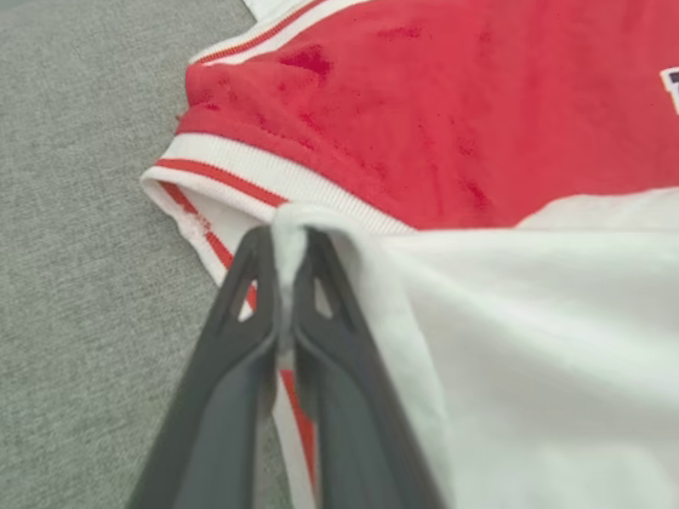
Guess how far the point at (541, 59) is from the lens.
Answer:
I'd say 7.5 in.
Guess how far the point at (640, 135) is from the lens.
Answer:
I'd say 6.9 in.
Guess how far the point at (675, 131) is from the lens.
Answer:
I'd say 6.9 in.
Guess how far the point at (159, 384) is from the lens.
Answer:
I'd say 5.4 in.
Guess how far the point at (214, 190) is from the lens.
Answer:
I'd say 5.9 in.
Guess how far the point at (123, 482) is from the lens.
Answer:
I'd say 4.9 in.
